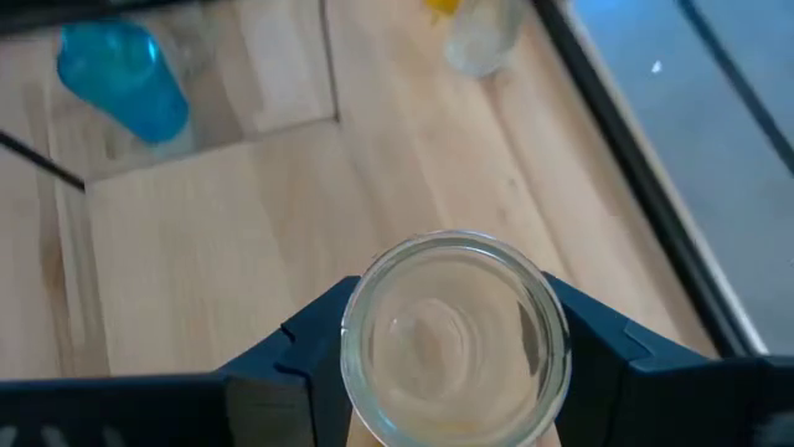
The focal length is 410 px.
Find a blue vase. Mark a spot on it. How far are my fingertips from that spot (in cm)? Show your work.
Where the fingertips would meet: pixel (444, 293), depth ≈ 10.9 cm
Blue vase: pixel (114, 72), depth ≈ 29.6 cm
Ahead = object depth − fingertip depth = 29.6 − 10.9 = 18.7 cm
Right of the fingertips ≈ -22.5 cm
Down from the fingertips ≈ -13.0 cm
Distance = √(ahead² + right² + down²) = √(18.7² + (-22.5)² + (-13.0)²) = 32.0 cm
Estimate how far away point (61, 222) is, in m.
0.34
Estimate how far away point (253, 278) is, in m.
0.29
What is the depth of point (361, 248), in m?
0.30
